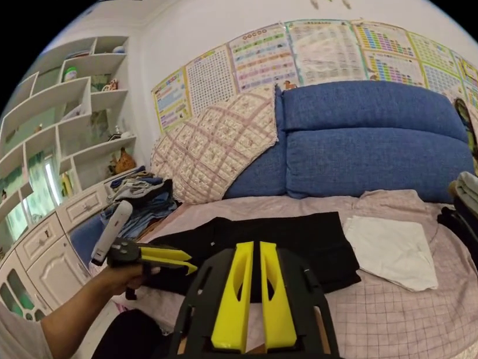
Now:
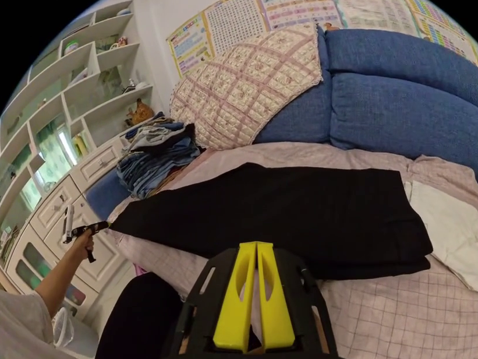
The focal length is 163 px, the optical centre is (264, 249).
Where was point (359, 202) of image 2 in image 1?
[301, 242]
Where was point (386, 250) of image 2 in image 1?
[321, 274]
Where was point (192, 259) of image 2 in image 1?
[171, 297]
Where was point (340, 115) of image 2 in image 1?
[293, 170]
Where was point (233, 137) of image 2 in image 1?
[206, 193]
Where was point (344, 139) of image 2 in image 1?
[298, 190]
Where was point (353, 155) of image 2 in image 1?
[305, 203]
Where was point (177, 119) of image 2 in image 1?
[157, 173]
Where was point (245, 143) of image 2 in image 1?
[216, 199]
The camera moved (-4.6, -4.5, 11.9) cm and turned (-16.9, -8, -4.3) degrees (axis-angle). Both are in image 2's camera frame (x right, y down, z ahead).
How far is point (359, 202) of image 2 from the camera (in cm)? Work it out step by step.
In image 1: (301, 242)
Lens distortion: too large to triangulate
Depth ~ 39.9 cm
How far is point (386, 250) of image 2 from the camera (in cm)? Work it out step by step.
In image 1: (321, 274)
Lens distortion: too large to triangulate
Depth ~ 29.2 cm
